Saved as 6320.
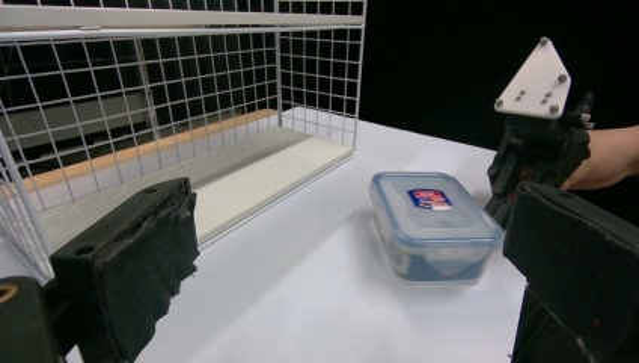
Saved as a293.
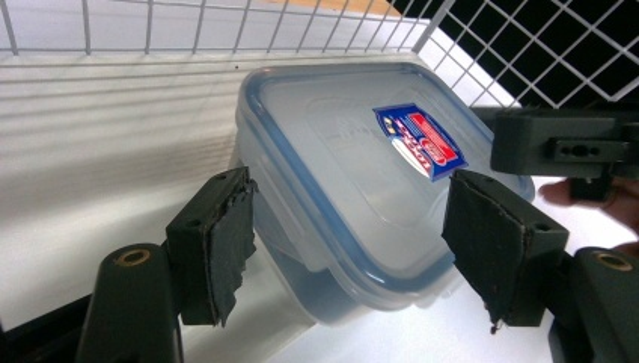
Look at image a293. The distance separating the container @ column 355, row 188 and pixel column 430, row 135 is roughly 55 millimeters.
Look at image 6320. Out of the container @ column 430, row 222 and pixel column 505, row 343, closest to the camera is pixel column 505, row 343.
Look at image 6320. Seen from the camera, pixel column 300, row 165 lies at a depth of 452 millimeters.
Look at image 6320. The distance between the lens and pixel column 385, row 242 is 288 millimeters.
